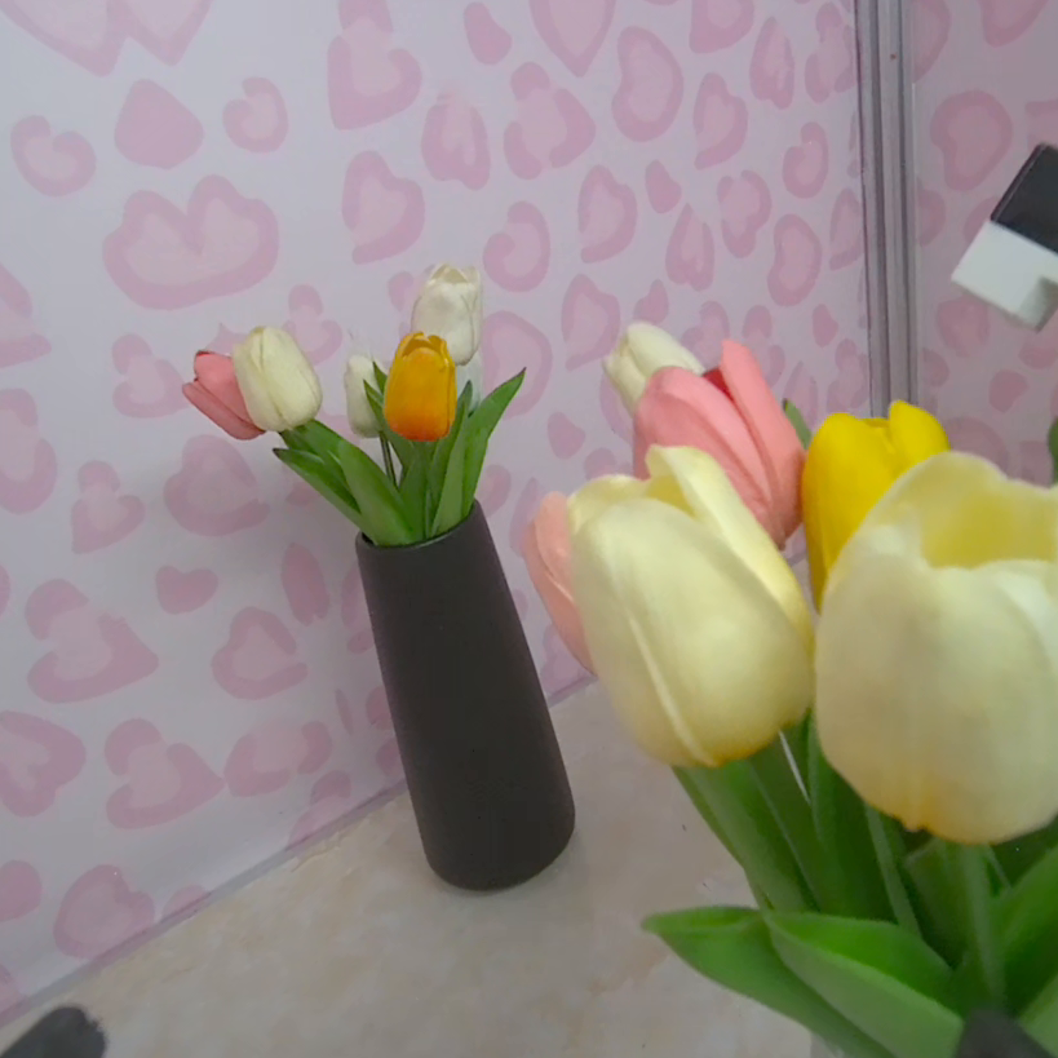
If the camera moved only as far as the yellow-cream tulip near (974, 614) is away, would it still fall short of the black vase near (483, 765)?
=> yes
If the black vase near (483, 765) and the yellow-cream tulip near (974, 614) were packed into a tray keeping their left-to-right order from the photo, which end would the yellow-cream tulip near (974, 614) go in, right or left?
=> right
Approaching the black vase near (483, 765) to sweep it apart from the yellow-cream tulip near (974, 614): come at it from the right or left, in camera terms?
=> right
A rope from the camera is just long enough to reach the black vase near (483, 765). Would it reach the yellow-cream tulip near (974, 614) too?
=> yes
